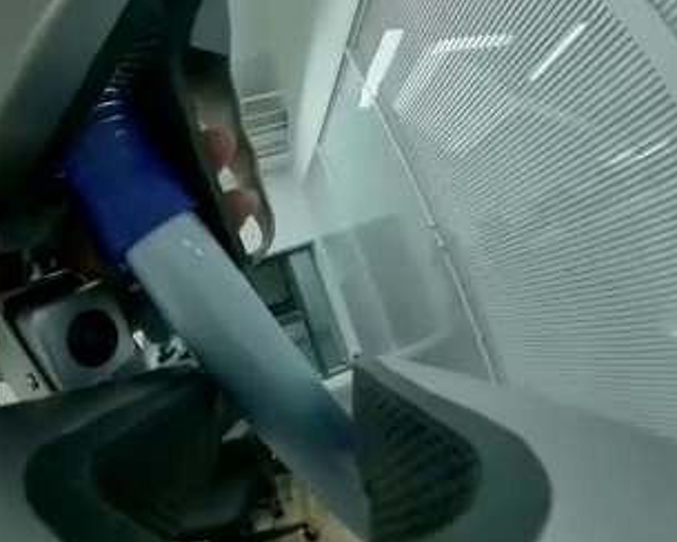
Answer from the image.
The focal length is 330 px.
### What's the distance to the surface at (387,134) from the camera position? Roughly is fine.
Approximately 6 feet

### The surface at (418,205) and the surface at (518,269): which of them is farther from the lens?
The surface at (418,205)

### I'd like to know the distance between the surface at (305,176) and the surface at (305,245). Roughly is fine.
Approximately 3 feet

### Please verify whether the lens is less than 20 feet from the surface at (305,176). True or false?
True

### Assess if the surface at (365,47) is at a larger distance from the camera than the surface at (305,245). True or false?
False

### Is it more than 8 feet from the camera to the surface at (453,89)? True or false?
False

### Length of the straight line joining the surface at (418,205) and the surface at (453,89)? Roughly is fine.
Approximately 2 feet

